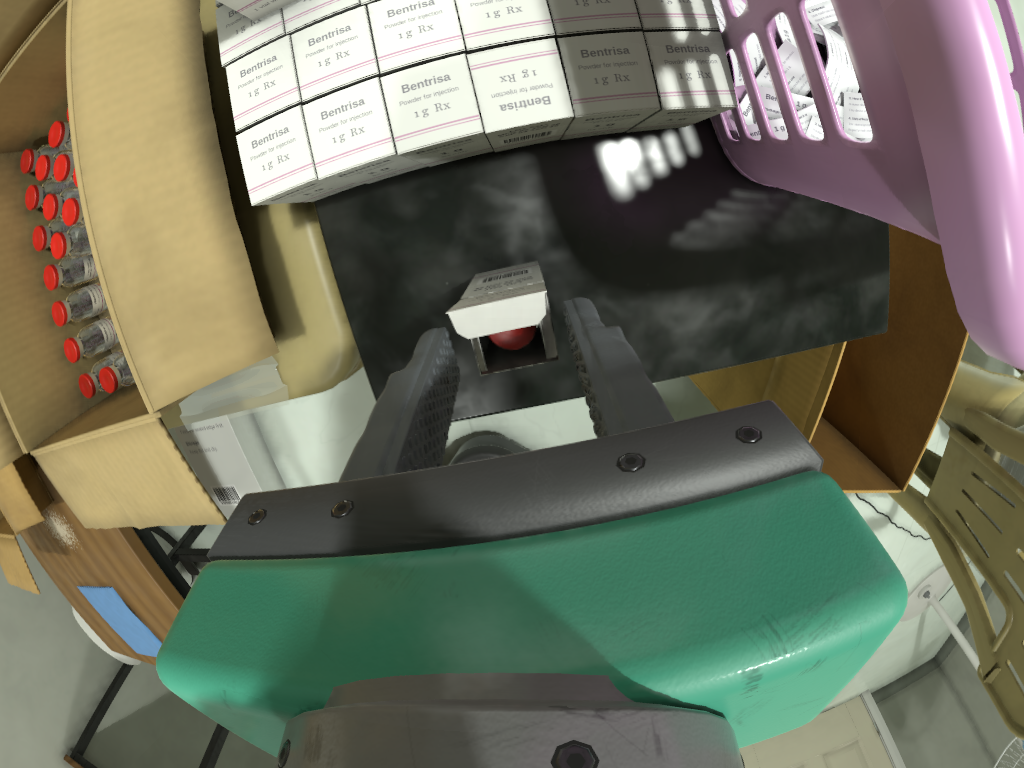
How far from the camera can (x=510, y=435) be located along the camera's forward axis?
0.808 m

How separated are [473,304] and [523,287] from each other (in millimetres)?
28

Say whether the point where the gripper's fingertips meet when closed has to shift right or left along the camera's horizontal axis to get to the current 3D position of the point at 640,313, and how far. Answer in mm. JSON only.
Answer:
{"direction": "right", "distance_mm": 77}

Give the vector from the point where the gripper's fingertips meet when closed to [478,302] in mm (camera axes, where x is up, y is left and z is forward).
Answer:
(11, 11, -26)

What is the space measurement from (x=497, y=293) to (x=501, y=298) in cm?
2.1

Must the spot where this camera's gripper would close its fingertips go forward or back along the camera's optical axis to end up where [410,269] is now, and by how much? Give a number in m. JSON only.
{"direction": "forward", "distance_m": 0.062}

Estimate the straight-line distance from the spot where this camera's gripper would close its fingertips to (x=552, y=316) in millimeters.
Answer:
78

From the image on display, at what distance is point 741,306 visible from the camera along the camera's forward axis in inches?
9.84

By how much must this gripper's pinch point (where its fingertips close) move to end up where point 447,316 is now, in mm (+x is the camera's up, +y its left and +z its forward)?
(21, 37, 72)

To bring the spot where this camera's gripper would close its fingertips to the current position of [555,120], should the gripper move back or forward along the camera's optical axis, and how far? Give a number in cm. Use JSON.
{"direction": "back", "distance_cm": 2.8}

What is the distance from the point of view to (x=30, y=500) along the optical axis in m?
0.283

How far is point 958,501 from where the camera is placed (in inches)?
16.48

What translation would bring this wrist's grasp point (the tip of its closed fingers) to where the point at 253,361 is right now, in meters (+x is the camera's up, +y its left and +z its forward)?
(-0.007, 0.134, 0.020)

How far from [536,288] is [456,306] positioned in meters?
0.030

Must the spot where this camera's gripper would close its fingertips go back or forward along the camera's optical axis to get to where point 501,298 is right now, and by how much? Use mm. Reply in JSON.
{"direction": "back", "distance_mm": 30}

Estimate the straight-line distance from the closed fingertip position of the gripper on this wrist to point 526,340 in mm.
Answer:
15

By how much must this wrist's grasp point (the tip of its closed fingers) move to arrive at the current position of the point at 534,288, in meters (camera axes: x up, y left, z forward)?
(0.017, -0.009, -0.022)

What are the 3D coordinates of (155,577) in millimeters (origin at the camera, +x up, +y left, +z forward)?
(-246, 453, 398)

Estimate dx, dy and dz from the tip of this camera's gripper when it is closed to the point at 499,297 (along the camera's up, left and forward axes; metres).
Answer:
(0.013, 0.004, -0.026)

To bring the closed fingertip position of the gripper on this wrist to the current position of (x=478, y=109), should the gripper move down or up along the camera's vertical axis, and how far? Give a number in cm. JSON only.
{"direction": "up", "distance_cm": 9.2}
